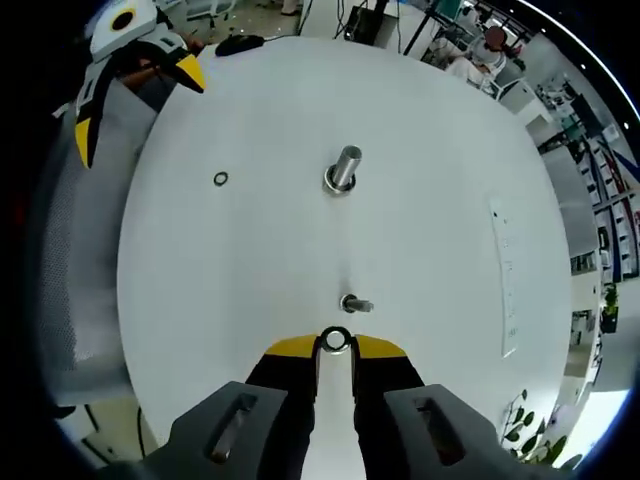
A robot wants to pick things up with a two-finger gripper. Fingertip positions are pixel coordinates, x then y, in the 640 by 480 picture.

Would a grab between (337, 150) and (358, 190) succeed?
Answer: Yes

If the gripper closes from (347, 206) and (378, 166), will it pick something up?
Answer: No

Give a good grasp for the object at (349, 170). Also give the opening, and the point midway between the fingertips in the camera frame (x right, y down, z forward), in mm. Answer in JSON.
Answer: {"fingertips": [[325, 162], [362, 179]], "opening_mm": 40, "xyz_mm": [17, -74, 204]}

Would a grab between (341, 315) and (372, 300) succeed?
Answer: Yes

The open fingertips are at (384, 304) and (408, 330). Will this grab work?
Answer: No

